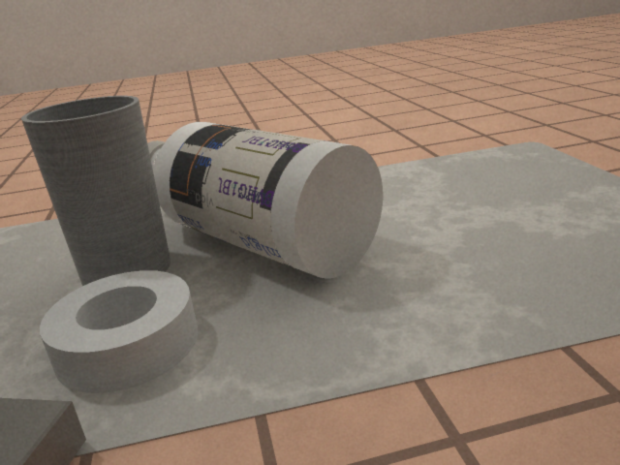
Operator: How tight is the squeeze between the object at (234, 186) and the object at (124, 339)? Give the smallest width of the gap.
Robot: 0.038 metres
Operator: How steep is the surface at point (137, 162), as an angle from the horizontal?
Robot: 88 degrees
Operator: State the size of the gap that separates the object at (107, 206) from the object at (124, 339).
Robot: 0.018 metres
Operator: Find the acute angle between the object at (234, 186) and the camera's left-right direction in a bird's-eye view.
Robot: 43 degrees
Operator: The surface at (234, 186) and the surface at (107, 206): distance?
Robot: 0.060 metres
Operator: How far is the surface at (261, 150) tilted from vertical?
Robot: 67 degrees
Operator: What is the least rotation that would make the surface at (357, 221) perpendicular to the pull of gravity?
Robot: 90 degrees
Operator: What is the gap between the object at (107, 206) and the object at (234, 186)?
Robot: 0.007 metres
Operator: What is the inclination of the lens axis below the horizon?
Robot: 25 degrees
